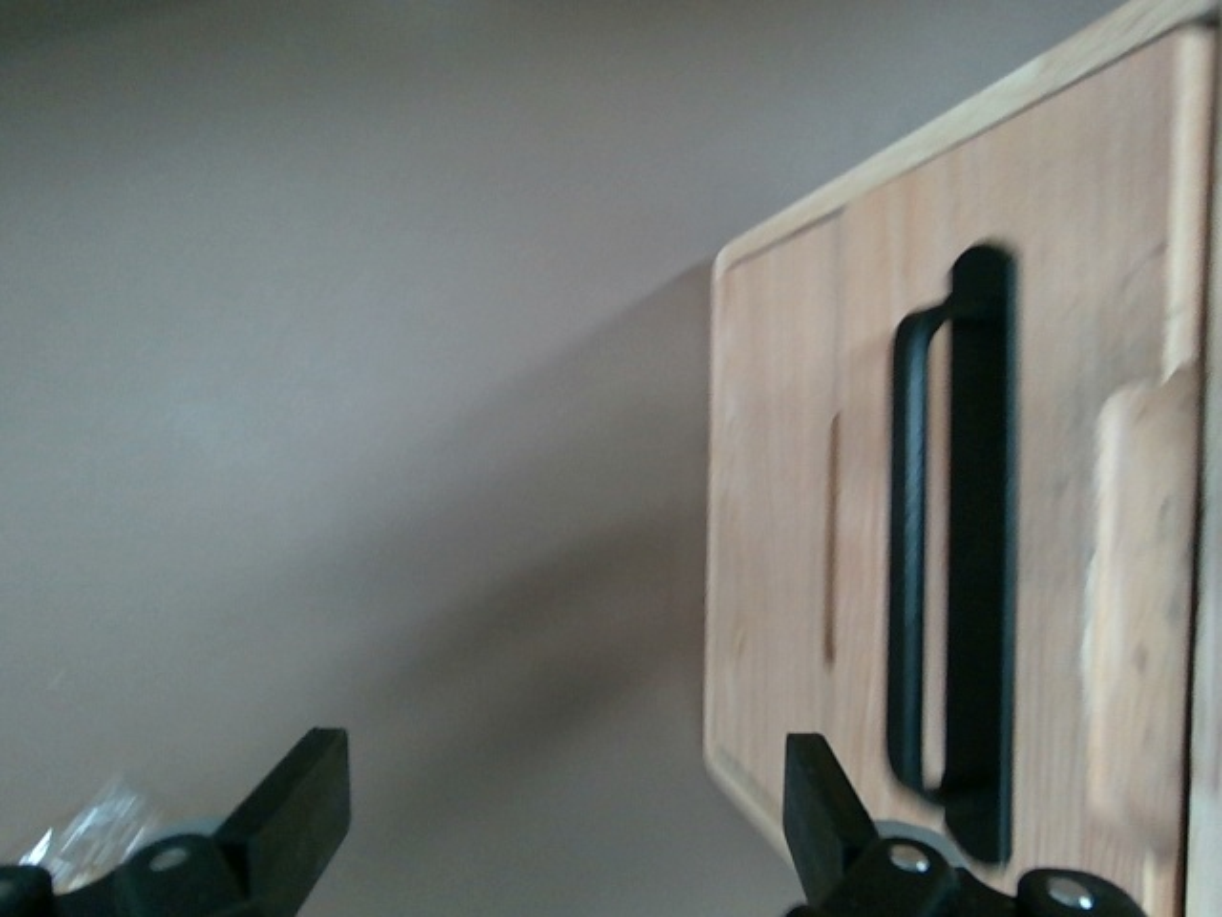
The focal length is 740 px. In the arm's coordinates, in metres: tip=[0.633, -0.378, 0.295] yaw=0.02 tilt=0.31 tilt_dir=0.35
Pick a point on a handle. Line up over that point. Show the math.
Handle: pixel (949, 556)
Spot straight below the gripper: (453, 525)
Error right in the image ≈ 0.146 m
Error up in the image ≈ 0.015 m, after correcting for the viewing angle (in raw pixels, the point is below the landing spot)
Image right, in the arm's axes = (cos(yaw), sin(yaw)) = (cos(0.02), sin(0.02)) = (1.000, 0.020)
Image up, in the arm's axes = (-sin(yaw), cos(yaw)) = (-0.020, 1.000)
Move = error right * image right + error up * image up = 0.146 * (1.000, 0.020) + 0.015 * (-0.020, 1.000) = (0.146, 0.018) m
Goal = tip + move = (0.633, -0.378) + (0.146, 0.018) = (0.779, -0.360) m
Length of the move = sqrt(0.146^2 + 0.018^2) = 0.147 m
Lined up before the move (within 0.02 m)? 0.147 >= 0.02, so no
